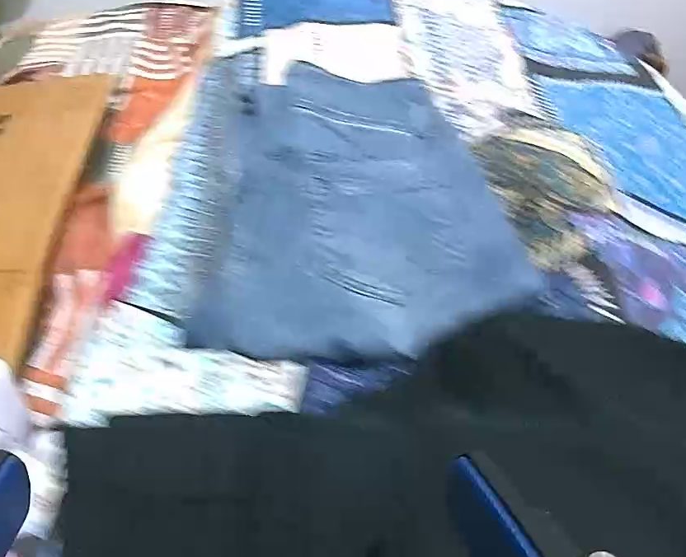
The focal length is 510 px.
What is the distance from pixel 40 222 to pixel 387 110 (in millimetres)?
348

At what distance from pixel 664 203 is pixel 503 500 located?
47.5cm

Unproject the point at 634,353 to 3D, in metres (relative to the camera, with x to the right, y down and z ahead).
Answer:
(0.162, 0.037, 0.242)

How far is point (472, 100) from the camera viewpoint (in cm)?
53.8

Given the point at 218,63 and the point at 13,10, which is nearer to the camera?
the point at 218,63

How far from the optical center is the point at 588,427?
0.21 m

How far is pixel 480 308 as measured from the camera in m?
0.31

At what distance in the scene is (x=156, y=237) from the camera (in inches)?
13.85

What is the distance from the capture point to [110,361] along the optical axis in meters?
0.25

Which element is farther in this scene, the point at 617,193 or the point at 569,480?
the point at 617,193

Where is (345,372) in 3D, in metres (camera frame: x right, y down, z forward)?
(0.002, 0.058, 0.310)

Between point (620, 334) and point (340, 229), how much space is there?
0.22 m

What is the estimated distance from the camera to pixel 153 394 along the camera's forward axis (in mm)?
251

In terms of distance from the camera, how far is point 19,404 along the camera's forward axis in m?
0.31

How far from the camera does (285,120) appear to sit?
1.475 feet

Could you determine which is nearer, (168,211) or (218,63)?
(168,211)

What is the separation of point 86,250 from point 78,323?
8.4 centimetres

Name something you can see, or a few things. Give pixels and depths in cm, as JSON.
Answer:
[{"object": "black pants", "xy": [522, 441], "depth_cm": 20.8}, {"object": "patchwork bed", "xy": [646, 144], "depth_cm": 51.1}]
